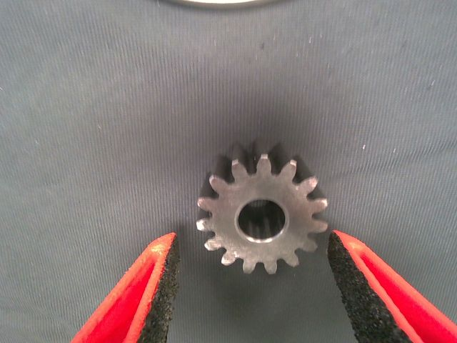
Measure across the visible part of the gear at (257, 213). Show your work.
Actual span ≈ 3.2 cm
Edge pixels: (211, 213), (315, 213)
Span in pixels = 315 - 211 = 104 px
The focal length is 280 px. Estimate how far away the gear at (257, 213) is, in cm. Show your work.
Distance from the camera = focal length * actual span / span in pixels = 280 * 3.2 / 104 = 8.6 cm
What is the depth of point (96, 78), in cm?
9.5
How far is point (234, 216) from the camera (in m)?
0.086
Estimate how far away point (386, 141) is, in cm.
10.1
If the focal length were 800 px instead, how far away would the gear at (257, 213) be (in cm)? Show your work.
Distance from the camera = focal length * actual span / span in pixels = 800 * 3.2 / 104 = 24.6 cm
